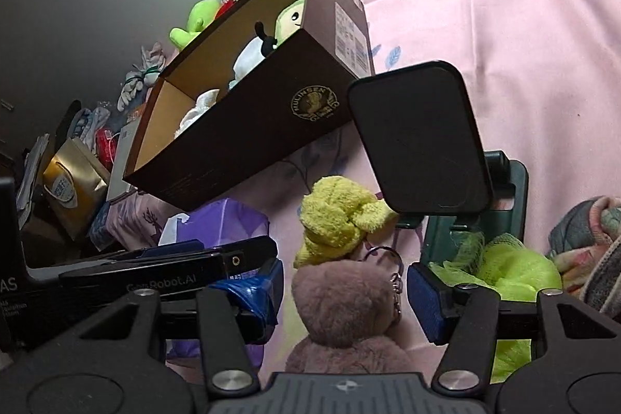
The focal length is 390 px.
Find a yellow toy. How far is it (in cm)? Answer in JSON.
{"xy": [342, 211], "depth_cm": 28.1}
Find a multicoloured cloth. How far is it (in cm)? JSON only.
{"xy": [603, 246], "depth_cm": 15.8}
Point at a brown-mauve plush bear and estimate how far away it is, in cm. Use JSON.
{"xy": [344, 300], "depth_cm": 22.3}
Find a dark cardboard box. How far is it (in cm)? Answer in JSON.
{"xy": [290, 101], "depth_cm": 34.6}
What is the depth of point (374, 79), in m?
0.192
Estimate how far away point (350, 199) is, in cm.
28.7
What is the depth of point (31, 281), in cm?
13.2
